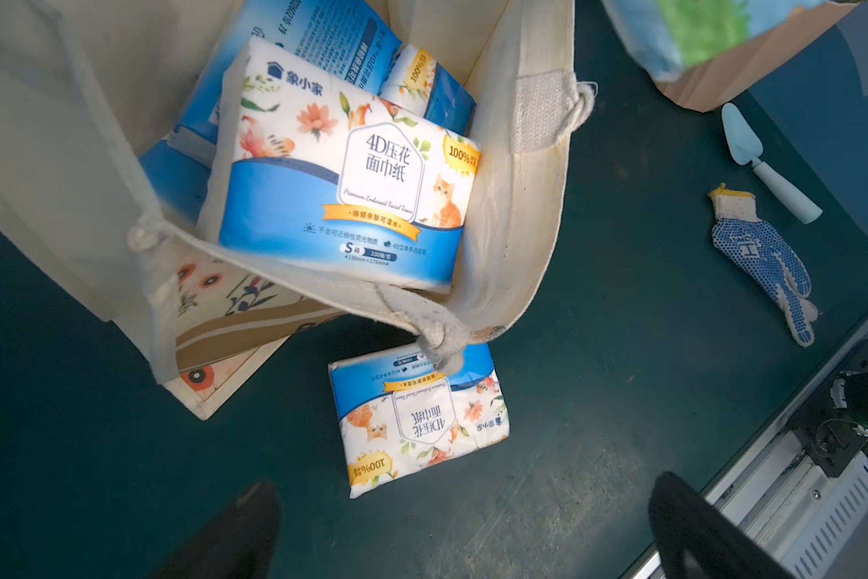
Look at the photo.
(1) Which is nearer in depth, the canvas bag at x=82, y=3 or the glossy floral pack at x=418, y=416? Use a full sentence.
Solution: Of the canvas bag at x=82, y=3 and the glossy floral pack at x=418, y=416, the camera is closer to the canvas bag.
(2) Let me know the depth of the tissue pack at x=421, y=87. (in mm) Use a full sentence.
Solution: Measured from the camera, the tissue pack at x=421, y=87 is 255 mm away.
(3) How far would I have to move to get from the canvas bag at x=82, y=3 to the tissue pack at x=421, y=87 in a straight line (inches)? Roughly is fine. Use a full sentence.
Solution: The actual distance between the canvas bag at x=82, y=3 and the tissue pack at x=421, y=87 is close to 7 in.
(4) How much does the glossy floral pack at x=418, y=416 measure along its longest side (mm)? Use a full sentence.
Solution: Tip to tip, the glossy floral pack at x=418, y=416 measures about 122 mm.
